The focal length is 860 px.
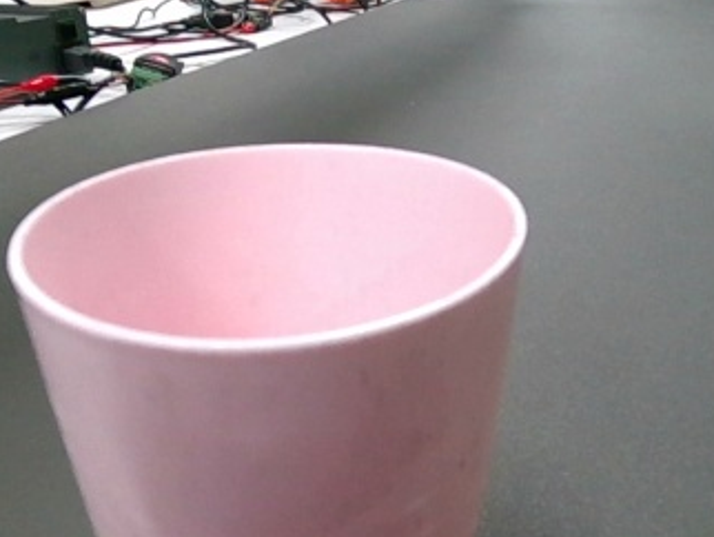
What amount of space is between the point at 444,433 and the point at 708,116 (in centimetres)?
48.5

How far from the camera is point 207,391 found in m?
0.091

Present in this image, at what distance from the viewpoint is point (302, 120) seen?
1.765 feet

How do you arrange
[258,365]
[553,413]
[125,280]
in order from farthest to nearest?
1. [553,413]
2. [125,280]
3. [258,365]

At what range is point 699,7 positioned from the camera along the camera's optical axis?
1041 millimetres

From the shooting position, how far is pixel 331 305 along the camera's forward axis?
15.4cm

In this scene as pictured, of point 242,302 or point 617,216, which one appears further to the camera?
point 617,216

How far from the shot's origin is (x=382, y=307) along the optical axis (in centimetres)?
15.2

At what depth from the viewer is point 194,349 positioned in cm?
8.8

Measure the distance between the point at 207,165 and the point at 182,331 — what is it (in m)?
0.028

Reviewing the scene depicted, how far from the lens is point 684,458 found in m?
0.206

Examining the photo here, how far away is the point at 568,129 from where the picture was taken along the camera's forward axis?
1.645 ft

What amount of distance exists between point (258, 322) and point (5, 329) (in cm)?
15.9

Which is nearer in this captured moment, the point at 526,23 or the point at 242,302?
the point at 242,302

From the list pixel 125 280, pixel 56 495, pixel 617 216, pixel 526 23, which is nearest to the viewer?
pixel 125 280

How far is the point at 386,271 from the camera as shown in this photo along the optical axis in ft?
0.496

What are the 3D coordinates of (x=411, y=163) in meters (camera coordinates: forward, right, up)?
(0.146, 0.009, 0.018)

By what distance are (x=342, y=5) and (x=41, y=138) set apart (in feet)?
2.406

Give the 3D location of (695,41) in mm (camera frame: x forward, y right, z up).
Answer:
(802, 313, 210)

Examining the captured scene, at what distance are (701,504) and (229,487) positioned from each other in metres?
0.133

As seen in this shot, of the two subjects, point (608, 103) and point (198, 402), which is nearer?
point (198, 402)

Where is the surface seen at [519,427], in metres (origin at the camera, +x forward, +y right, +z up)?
(0.219, 0.042, -0.041)

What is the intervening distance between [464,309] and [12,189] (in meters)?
0.369
